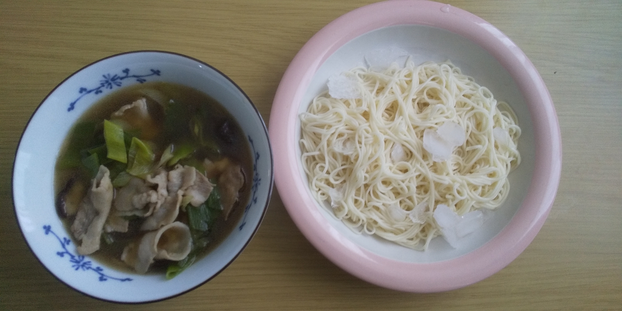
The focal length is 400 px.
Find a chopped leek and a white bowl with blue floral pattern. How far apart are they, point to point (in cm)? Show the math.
Chopped leek: pixel (114, 141), depth ≈ 24.6 cm
White bowl with blue floral pattern: pixel (49, 146), depth ≈ 23.8 cm
Difference across the image ≈ 3.5 cm
Depth difference = 24.6 − 23.8 = 0.8 cm
Total distance = √(difference across the image² + depth difference²) = √(3.5² + 0.8²) = 3.6 cm
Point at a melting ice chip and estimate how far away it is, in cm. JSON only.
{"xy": [456, 223], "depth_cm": 29.1}
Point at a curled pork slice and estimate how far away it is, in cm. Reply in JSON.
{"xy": [93, 212], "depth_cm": 24.3}
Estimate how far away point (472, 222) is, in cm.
29.6
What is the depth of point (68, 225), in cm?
24.0
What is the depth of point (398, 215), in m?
0.302
